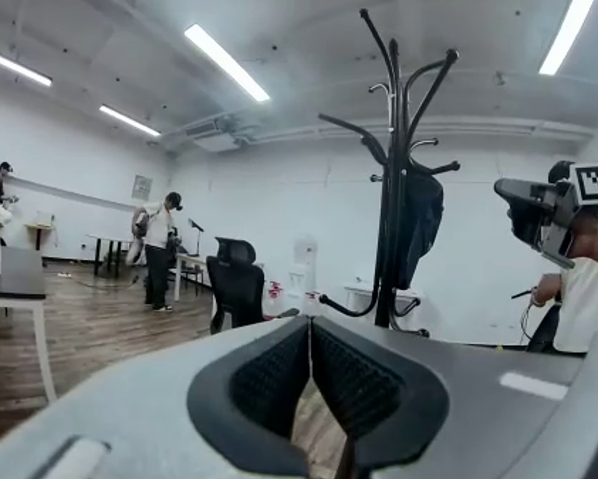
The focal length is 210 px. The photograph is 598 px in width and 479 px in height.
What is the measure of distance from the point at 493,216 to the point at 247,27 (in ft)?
12.980

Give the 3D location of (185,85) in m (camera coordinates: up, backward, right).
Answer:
(2.490, -2.802, -1.936)

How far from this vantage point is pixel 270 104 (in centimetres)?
313.8

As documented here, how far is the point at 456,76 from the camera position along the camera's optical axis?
1879 mm

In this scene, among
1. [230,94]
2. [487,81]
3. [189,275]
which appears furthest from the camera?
[189,275]

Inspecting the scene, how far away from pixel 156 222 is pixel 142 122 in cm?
212.4

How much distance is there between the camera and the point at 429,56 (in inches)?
78.41

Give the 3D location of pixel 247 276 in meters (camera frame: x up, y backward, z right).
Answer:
(-0.243, -1.381, -0.331)

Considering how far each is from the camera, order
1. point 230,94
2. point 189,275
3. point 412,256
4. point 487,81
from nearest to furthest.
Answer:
1. point 412,256
2. point 487,81
3. point 230,94
4. point 189,275

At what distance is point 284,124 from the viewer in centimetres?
329.2

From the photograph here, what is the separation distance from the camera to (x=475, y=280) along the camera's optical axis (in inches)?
86.69

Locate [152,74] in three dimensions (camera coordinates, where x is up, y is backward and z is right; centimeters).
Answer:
(256.4, -247.5, -241.4)

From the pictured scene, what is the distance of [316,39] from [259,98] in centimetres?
112.9

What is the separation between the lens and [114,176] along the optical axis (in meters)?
3.767

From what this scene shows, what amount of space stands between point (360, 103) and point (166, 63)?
10.066 feet

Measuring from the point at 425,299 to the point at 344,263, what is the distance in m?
1.165

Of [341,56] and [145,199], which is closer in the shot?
[341,56]

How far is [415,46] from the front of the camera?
190.1 cm

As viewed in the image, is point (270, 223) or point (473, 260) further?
point (270, 223)

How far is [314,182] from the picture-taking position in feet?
10.624

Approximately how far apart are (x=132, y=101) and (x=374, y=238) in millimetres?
5041

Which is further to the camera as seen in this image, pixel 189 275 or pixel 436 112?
pixel 189 275

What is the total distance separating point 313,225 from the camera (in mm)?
3201
